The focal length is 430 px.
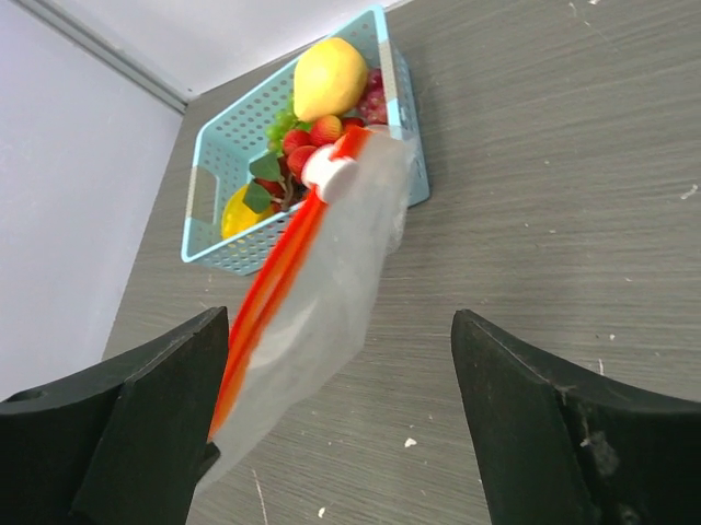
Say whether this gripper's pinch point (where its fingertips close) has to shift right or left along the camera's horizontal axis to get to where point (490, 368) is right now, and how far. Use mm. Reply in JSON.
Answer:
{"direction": "right", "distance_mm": 40}

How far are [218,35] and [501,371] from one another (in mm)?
759

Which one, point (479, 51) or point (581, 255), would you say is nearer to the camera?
point (581, 255)

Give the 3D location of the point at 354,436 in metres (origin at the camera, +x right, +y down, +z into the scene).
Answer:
(0.009, 0.151, 0.381)

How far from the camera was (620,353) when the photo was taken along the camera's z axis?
283 mm

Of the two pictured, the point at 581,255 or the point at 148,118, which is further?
the point at 148,118

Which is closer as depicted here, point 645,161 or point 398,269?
point 645,161

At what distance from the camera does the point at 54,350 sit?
0.694m

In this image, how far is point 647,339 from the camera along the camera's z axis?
27.6 cm

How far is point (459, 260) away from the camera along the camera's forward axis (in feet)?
1.237

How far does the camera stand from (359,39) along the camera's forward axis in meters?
0.466

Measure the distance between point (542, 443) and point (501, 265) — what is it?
289 mm

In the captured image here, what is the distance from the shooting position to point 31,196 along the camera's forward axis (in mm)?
677

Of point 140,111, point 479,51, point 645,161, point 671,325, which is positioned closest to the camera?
point 671,325

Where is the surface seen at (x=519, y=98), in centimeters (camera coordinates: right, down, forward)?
(16.2, -15.6, 39.5)

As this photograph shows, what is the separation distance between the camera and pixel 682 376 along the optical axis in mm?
260

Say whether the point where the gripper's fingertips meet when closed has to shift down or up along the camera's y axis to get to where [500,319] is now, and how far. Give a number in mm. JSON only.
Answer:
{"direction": "down", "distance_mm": 24}

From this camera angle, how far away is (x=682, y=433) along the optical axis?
0.048 meters

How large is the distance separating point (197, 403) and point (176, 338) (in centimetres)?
1.9

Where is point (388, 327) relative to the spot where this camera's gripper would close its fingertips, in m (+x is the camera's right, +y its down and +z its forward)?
(0.042, 0.038, 0.249)

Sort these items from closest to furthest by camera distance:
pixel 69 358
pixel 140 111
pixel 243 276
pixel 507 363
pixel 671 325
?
pixel 507 363, pixel 671 325, pixel 243 276, pixel 69 358, pixel 140 111

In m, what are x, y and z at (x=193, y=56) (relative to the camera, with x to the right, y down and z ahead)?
(-0.269, -0.376, 0.758)

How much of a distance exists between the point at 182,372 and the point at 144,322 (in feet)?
2.050

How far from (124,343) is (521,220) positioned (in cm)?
61.9

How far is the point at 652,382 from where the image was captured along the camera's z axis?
26.8cm

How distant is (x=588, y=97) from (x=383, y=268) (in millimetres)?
229

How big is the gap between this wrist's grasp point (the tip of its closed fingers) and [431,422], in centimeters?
23.3
